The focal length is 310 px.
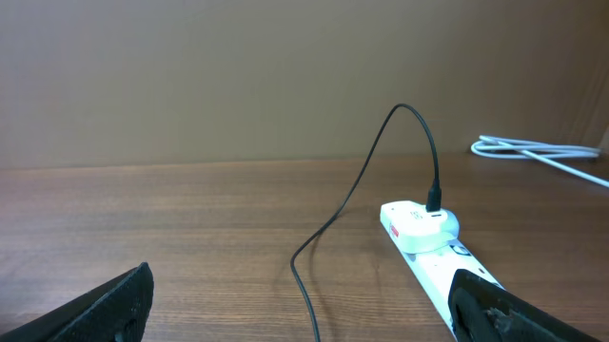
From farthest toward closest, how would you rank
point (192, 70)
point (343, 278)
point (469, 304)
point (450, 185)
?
point (192, 70) > point (450, 185) > point (343, 278) > point (469, 304)

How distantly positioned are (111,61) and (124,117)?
4.19 inches

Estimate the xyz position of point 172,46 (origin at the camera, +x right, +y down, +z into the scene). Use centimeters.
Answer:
(-22.8, -22.0, 54.4)

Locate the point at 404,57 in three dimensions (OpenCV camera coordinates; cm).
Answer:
(18.0, -19.7, 53.7)

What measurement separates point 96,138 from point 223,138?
0.871 feet

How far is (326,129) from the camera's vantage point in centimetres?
60.4

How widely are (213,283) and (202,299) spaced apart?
2.3cm

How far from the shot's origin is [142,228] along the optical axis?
442 mm

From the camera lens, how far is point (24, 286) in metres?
0.353

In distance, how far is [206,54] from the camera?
548 mm

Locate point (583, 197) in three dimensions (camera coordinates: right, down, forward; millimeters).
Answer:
(411, 39, 445)

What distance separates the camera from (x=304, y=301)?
31.1cm

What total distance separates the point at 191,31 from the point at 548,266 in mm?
607

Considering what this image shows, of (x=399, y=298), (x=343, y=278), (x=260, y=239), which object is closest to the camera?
(x=399, y=298)

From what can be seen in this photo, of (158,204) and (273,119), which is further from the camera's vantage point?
(273,119)

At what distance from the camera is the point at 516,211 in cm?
42.4

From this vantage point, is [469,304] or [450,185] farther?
[450,185]

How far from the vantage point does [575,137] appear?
1.937 ft

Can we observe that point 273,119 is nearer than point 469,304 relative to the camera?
No

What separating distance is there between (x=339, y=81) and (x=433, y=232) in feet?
1.115

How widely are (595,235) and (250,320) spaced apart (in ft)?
1.369

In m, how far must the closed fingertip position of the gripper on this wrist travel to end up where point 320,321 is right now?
0.223

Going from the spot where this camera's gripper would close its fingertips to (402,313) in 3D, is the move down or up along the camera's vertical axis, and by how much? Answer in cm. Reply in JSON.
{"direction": "down", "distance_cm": 10.1}

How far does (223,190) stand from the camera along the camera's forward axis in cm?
53.0

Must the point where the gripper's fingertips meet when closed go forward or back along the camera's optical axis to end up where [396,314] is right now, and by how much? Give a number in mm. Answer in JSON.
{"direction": "forward", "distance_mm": 195}

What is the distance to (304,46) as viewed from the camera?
535mm

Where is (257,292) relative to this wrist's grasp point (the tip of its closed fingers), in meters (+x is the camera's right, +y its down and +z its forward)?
(-0.047, 0.094, 0.231)
